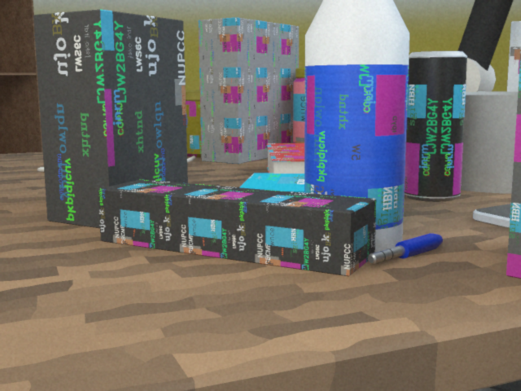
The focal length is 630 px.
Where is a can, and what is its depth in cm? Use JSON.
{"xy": [435, 125], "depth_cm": 56.0}
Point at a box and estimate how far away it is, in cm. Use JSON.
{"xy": [108, 106], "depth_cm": 46.1}
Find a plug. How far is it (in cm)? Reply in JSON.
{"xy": [408, 248], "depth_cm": 38.9}
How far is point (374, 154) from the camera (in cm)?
39.7
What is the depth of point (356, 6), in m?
0.388
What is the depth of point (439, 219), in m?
0.503
